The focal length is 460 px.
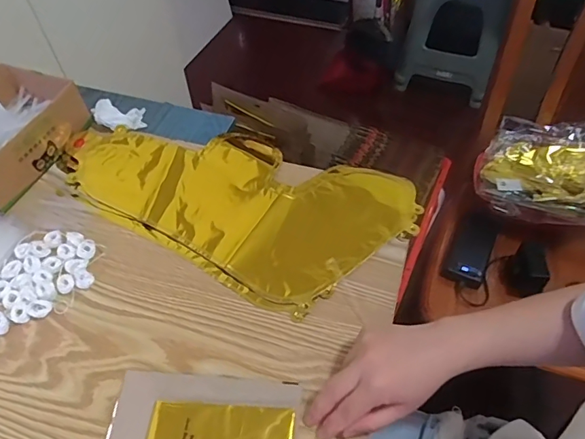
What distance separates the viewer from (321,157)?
953 mm

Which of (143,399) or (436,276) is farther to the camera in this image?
(436,276)

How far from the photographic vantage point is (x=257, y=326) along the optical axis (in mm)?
466

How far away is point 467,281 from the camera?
884mm

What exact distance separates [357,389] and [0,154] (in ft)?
1.58

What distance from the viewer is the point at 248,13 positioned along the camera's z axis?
2.47 m

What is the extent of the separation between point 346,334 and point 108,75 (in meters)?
1.34

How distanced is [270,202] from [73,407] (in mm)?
291

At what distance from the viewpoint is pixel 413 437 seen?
51.9 cm

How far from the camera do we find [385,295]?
19.08 inches

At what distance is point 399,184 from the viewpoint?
591mm

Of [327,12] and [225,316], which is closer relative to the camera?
[225,316]

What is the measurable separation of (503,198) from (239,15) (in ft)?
6.40

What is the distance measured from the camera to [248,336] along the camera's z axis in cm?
45.9

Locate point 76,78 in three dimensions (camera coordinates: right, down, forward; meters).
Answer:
(-0.673, -0.439, 1.428)

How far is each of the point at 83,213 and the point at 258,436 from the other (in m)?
0.34

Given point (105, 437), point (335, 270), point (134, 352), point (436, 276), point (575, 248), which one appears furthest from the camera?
point (575, 248)

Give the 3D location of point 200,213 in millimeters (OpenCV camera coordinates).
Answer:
(-111, -7, 550)

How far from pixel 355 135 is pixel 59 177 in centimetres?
61.7

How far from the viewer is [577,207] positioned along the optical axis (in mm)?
871

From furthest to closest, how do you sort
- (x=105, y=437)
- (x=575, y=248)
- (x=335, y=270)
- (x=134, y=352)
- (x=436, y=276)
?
(x=575, y=248)
(x=436, y=276)
(x=335, y=270)
(x=134, y=352)
(x=105, y=437)

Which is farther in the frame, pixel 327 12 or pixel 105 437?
pixel 327 12

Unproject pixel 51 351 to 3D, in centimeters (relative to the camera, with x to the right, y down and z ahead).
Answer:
(-23.9, 13.1, 45.4)
